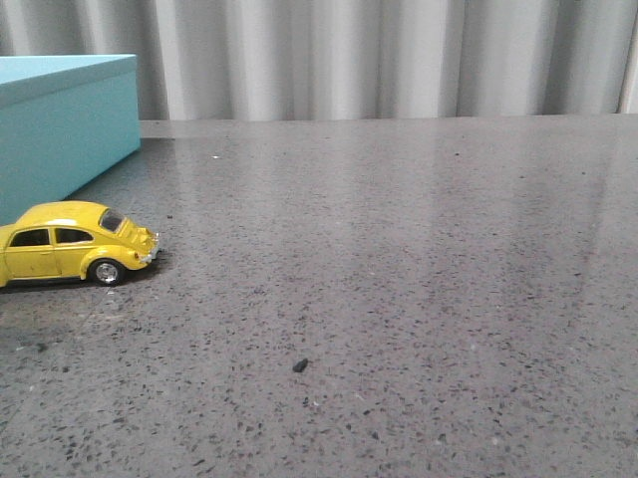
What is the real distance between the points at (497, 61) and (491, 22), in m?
0.057
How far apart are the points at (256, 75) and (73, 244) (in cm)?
49.1
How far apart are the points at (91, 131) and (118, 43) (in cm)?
32.4
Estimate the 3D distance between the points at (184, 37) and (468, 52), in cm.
42.7
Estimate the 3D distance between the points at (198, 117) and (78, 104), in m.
0.322
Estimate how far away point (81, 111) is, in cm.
42.5
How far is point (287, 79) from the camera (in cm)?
73.8
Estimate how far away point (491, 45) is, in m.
0.726
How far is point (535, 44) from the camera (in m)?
0.687
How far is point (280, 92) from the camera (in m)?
0.722
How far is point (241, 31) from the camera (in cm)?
70.3
